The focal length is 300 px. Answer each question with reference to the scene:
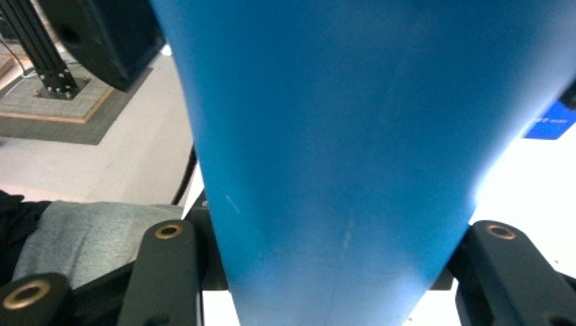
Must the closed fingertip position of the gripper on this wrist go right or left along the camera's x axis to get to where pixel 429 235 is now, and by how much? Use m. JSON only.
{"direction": "right", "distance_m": 0.020}

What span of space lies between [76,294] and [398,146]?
71 millimetres

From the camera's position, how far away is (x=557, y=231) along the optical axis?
0.816ft

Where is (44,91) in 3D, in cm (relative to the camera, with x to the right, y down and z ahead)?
(-114.7, -33.4, 138.2)

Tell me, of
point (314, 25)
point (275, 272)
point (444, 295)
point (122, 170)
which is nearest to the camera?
point (314, 25)

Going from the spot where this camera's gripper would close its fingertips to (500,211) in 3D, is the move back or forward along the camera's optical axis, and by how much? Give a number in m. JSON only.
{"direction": "forward", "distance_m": 0.147}

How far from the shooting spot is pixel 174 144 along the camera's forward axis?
122.1cm

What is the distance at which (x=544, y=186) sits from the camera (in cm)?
28.4

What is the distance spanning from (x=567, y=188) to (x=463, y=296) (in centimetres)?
31.2

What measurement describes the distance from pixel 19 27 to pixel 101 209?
1.30 meters

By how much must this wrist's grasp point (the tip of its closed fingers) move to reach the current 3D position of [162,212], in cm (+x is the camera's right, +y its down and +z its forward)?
(-16.9, 5.7, 26.4)

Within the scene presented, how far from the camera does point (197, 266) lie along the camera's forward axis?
64mm

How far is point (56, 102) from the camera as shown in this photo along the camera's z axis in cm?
133.0

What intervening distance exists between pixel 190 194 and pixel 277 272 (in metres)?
0.20

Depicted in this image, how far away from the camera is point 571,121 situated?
0.31 meters

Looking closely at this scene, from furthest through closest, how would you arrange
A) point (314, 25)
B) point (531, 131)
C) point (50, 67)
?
point (50, 67) → point (531, 131) → point (314, 25)

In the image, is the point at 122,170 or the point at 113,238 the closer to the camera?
the point at 113,238

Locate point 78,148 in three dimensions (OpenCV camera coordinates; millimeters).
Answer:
(-837, -55, 1173)

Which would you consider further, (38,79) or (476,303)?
(38,79)

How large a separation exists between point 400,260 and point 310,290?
21mm

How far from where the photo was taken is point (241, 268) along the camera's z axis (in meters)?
0.07

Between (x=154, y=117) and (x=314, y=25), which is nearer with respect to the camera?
(x=314, y=25)

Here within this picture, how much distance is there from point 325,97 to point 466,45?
0.02 m

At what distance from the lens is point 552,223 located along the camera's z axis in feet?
0.83

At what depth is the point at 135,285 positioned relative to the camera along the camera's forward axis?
0.06m

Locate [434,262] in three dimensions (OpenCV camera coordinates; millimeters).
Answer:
(34, 23, 68)

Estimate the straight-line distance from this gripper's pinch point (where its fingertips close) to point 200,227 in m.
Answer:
0.05
